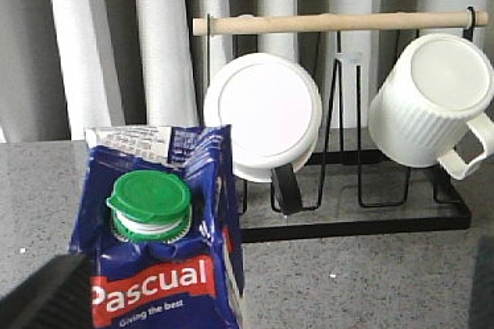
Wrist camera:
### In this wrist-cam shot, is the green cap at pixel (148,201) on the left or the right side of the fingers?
Left

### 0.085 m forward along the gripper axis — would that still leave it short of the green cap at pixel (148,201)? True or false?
True

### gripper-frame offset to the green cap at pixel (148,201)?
0.055 m to the left, 0.044 m down, 0.129 m forward

